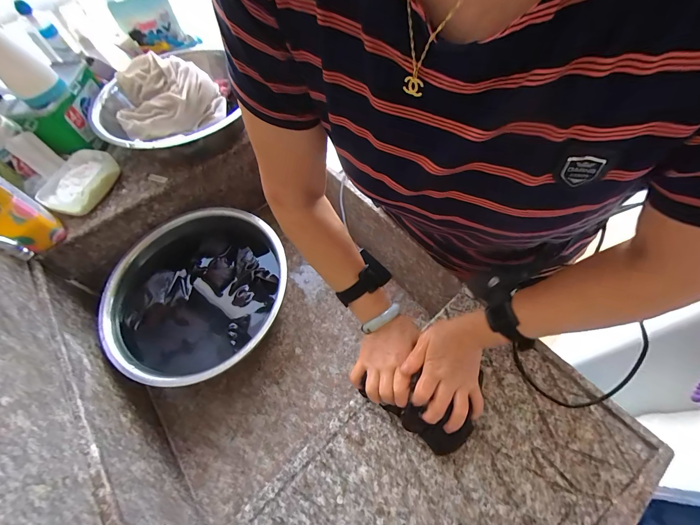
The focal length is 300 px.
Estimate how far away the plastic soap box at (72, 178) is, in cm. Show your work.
Edge pixels: (107, 152), (52, 210)
Actual span ≈ 16.8 cm
Apparent span = √((107 − 52)² + (210 − 152)²) = 80 px
Depth = focal length × actual span ÷ apparent span = 300 × 16.8 ÷ 80 = 63.0 cm
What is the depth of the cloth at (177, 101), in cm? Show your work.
Edge pixels: (116, 113), (226, 113)
Actual span ≈ 22.4 cm
Apparent span = 226 − 116 = 110 px
Depth = focal length × actual span ÷ apparent span = 300 × 22.4 ÷ 110 = 61.1 cm
